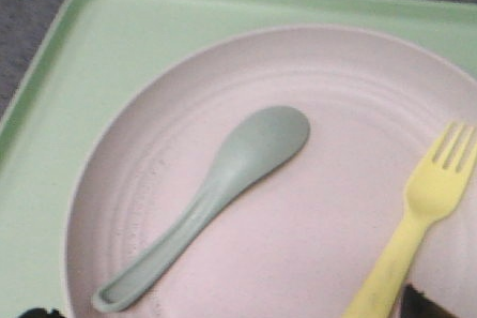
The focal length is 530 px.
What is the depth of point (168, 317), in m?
0.26
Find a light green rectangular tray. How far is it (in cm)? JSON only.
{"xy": [125, 26], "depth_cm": 35.6}
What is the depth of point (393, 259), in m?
0.25
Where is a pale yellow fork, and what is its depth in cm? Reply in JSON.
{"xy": [436, 184], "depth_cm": 26.5}
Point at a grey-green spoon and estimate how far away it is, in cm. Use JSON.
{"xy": [272, 135], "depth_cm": 28.2}
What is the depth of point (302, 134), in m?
0.29
